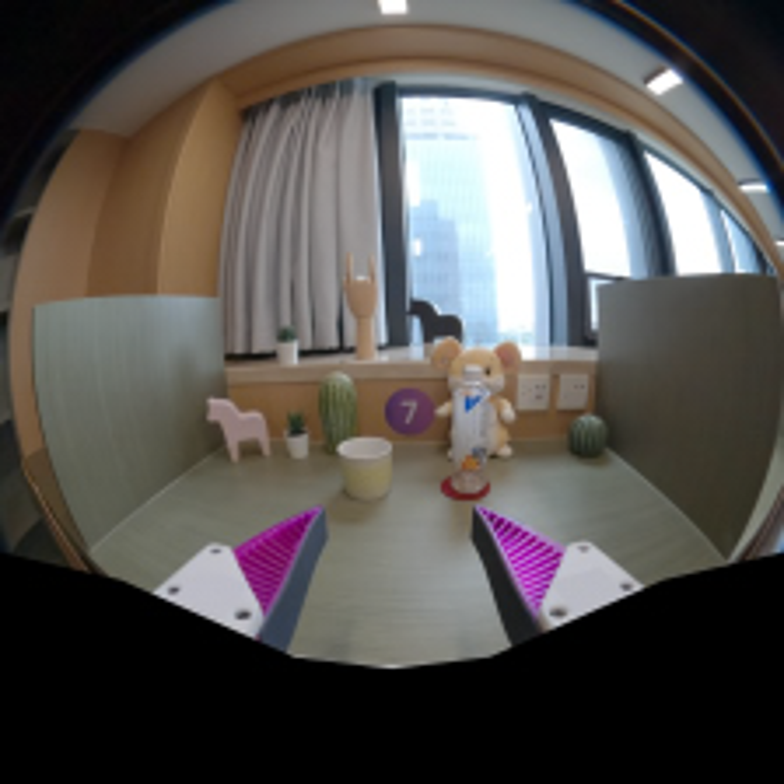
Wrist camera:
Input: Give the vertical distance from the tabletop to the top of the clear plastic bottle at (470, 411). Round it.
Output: 20 cm
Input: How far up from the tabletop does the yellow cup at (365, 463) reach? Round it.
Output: 8 cm
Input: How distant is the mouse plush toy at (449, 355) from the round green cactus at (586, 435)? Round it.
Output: 36 cm
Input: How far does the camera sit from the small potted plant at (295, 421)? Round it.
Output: 68 cm
